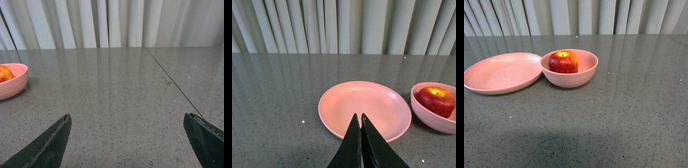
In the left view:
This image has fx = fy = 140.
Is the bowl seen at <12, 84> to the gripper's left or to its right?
left
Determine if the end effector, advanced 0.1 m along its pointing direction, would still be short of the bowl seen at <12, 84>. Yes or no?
Yes
